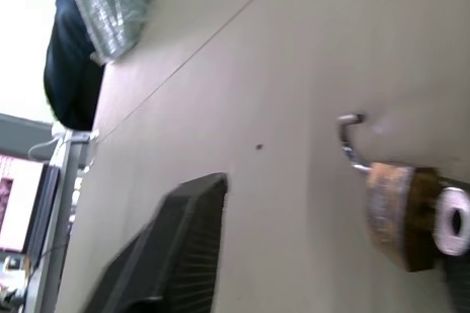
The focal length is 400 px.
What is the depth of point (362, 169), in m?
0.12
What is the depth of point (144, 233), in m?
0.07
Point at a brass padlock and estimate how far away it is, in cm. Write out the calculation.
Pixel: (402, 191)
Opposite edges: (367, 198), (438, 176)
Span in the image = √((438 - 367)² + (198 - 176)²) = 74 px
Actual span ≈ 1.8 cm
Depth = focal length · actual span / span in the image = 400 · 1.8 / 74 = 9.7 cm
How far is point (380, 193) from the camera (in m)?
0.10
